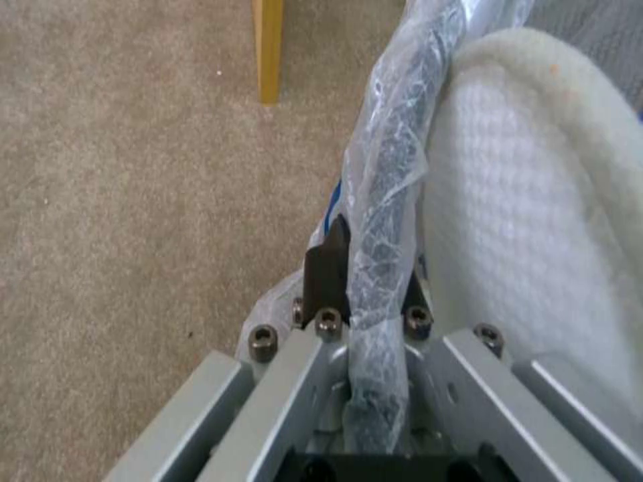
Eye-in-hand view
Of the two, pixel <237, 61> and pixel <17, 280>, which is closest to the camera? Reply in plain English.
Between pixel <17, 280> and pixel <237, 61>, the nearer to the camera turns out to be pixel <17, 280>.

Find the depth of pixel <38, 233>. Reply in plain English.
Pixel <38, 233> lies at roughly 34.5 centimeters from the camera.

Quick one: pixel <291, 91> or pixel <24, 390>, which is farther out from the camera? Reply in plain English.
In this photo, of pixel <24, 390> and pixel <291, 91>, the more distant one is pixel <291, 91>.

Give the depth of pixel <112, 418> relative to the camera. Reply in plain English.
Pixel <112, 418> has a depth from the camera of 29.4 centimeters.

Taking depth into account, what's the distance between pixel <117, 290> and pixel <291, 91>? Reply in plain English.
The distance from pixel <117, 290> to pixel <291, 91> is 30.1 centimeters.

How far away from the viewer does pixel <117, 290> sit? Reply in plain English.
Seen from the camera, pixel <117, 290> lies at a depth of 33.6 centimeters.

